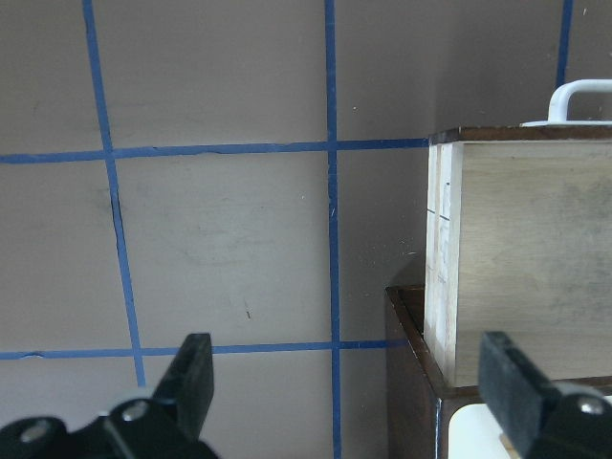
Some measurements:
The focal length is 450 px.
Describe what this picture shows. A wrist-camera view looks down on a grey surface marked with a grid of blue lines, with a wooden box-like object with a dark brown frame and a white handle on the right, and two black gripper fingers at the bottom.
Estimate how far from the lens the point at pixel x=410, y=382 is. Report lengths in millimetres. Approx. 395 mm.
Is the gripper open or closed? Open.
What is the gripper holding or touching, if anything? Nothing that can be seen.
